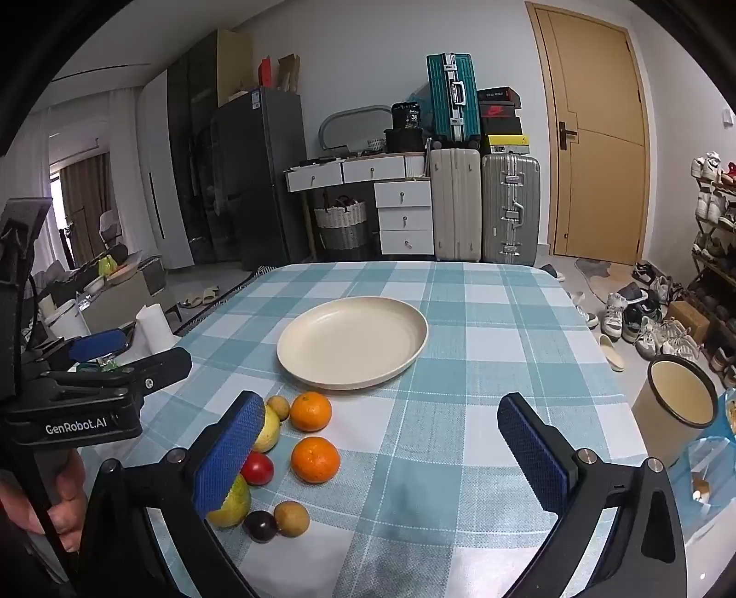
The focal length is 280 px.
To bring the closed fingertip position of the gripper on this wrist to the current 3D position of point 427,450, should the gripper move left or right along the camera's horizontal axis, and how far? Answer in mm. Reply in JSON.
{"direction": "right", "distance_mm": 46}

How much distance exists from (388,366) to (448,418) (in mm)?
115

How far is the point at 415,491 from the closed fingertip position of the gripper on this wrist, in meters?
0.162

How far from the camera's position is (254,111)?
1685mm

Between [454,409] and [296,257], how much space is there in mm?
2338

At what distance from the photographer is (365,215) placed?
2164 mm

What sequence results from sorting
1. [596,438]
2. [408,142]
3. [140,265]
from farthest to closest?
[408,142], [140,265], [596,438]

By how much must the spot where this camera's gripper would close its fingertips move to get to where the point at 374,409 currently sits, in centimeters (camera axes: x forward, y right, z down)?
(19.7, -1.0, 7.2)

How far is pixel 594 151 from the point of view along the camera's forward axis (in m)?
1.725

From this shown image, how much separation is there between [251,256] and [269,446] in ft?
8.463

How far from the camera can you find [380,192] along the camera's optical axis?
1.971m

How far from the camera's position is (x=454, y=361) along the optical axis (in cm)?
38.7

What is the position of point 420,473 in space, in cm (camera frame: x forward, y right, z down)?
(24.5, 3.8, 15.1)

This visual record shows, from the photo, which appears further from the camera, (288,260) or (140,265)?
(288,260)

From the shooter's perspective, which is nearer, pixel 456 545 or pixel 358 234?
pixel 456 545

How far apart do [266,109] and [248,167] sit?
543 mm

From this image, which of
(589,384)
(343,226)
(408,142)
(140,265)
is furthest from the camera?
(343,226)

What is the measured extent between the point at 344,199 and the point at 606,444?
2.314 metres

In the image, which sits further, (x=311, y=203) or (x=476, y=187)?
(x=311, y=203)

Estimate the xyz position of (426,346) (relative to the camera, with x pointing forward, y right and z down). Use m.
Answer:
(0.423, 0.067, 0.042)

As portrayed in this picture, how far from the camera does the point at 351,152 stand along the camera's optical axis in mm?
2189

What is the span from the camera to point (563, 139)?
1770mm

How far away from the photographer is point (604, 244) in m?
2.145

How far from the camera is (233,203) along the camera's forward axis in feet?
7.338

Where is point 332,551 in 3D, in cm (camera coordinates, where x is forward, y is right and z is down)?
(17.8, -4.2, 19.9)

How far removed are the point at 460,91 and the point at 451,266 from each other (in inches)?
66.50

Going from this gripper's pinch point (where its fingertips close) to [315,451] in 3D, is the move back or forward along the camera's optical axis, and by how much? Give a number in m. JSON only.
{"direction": "forward", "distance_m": 0.110}
